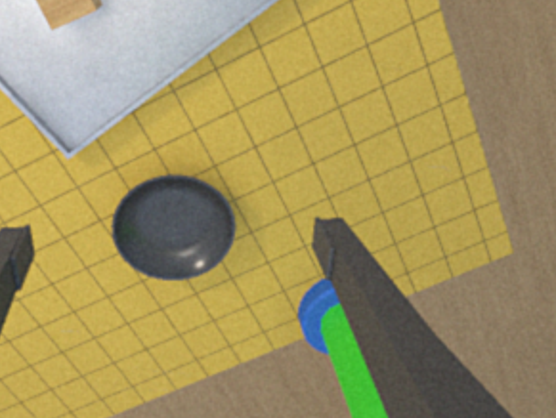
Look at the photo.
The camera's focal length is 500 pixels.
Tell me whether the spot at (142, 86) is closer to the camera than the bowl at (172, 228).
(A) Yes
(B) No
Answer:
(A)
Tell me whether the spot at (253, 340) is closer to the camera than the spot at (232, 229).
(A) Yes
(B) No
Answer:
(B)
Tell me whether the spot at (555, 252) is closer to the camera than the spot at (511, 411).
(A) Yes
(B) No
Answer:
(A)
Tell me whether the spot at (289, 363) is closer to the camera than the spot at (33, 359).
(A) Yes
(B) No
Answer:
(B)
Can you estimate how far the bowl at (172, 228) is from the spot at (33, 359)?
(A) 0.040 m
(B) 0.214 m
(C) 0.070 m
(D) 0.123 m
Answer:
(B)
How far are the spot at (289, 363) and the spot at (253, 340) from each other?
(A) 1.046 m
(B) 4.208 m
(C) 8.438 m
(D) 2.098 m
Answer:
(A)
